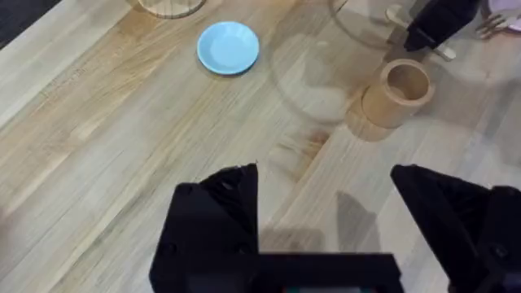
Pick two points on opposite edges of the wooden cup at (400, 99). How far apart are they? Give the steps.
Actual span: about 5.4 cm
Edges: (379, 74), (413, 113)
Span in the image = sqrt((413 - 379)^2 + (113 - 74)^2) = 52 px
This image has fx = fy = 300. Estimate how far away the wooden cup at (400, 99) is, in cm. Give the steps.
Depth = focal length * actual span / span in the image = 300 * 5.4 / 52 = 31.2 cm
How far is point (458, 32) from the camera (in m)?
0.405
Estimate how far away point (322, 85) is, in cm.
37.5
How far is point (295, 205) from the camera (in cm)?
32.7
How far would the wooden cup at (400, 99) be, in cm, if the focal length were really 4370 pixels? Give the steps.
Depth = focal length * actual span / span in the image = 4370 * 5.4 / 52 = 453.8 cm
